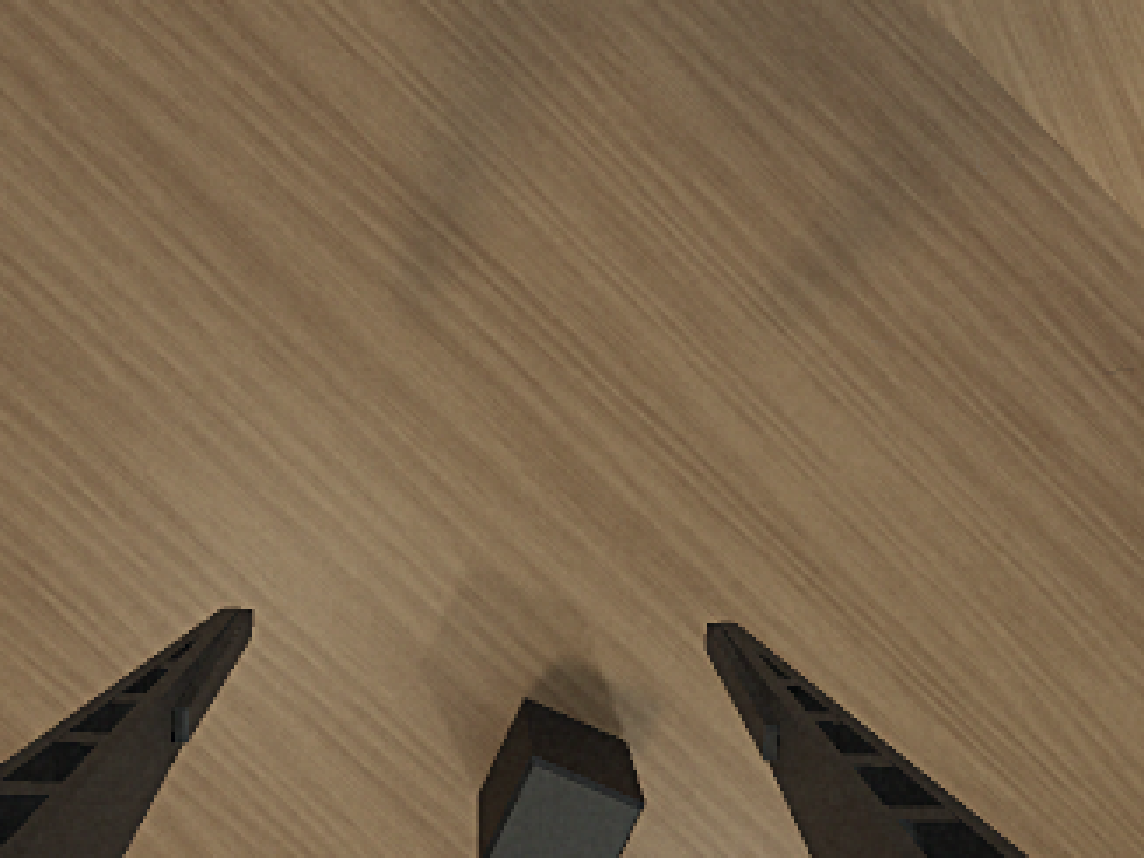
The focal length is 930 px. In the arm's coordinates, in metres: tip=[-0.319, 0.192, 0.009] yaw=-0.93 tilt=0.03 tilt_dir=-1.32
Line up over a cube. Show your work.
Cube: at (558, 807)
Going straight down, the gripper lands at: (475, 485)
Gap right in the picture ≈ 0.023 m
Gap up in the picture ≈ -0.076 m
Picture right, in the arm's axes = (cos(yaw), sin(yaw)) = (cos(-0.93), sin(-0.93)) = (0.598, -0.802)
Picture up, in the arm's axes = (-sin(yaw), cos(yaw)) = (0.802, 0.598)
Move = gap right · picture right + gap up · picture up = 0.023 · (0.598, -0.802) + (-0.076) · (0.802, 0.598) = (-0.047, -0.064) m
Target = tip + move = (-0.319, 0.192) + (-0.047, -0.064) = (-0.366, 0.128) m
Length of the move = √((-0.047)² + (-0.064)²) = 0.079 m
Lined up to begin with (within 0.02 m)? 0.079 ≥ 0.02, so no
